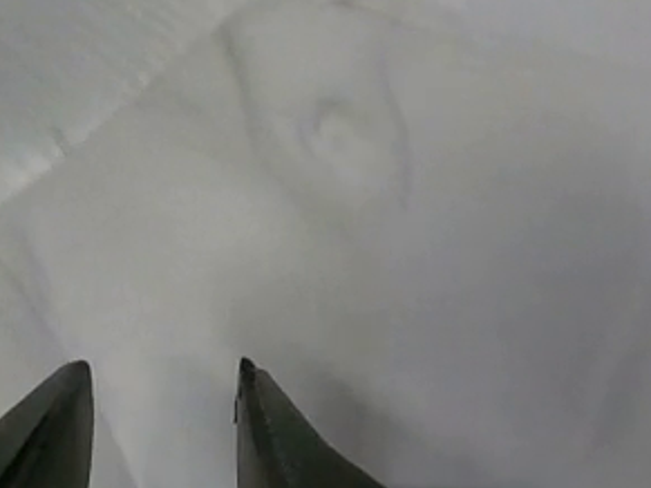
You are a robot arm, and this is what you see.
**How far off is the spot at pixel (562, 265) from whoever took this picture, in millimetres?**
Around 187mm.

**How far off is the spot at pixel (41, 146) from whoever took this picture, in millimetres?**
Around 189mm.

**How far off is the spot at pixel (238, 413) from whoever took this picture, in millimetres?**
Around 195mm.

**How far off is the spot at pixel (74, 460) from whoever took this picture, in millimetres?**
Around 135mm.

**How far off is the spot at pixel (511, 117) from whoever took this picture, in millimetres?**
Around 182mm.

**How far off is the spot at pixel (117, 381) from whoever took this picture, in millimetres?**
Around 198mm.

